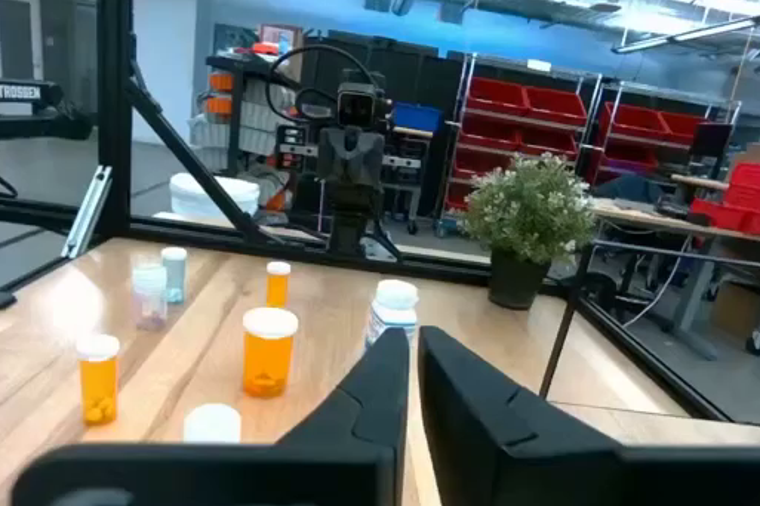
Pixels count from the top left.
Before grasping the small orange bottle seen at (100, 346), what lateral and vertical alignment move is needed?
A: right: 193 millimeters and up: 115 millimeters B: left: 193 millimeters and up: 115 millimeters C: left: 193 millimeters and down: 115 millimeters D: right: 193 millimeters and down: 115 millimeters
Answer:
C
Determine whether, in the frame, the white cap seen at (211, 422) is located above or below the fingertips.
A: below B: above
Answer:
A
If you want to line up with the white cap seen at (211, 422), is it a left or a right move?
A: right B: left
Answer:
B
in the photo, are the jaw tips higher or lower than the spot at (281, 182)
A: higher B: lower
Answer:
B
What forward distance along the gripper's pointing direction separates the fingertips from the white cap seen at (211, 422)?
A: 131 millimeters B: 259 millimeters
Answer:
A
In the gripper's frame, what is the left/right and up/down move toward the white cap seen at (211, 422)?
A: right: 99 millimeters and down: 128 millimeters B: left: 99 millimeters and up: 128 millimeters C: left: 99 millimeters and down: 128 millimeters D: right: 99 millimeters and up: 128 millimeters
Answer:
C
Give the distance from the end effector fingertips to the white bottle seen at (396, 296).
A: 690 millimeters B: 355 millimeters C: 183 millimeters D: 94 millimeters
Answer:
B
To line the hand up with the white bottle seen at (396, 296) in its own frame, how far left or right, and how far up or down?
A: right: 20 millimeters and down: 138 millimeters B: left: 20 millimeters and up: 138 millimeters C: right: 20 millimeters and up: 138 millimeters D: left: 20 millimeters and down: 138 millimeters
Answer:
A
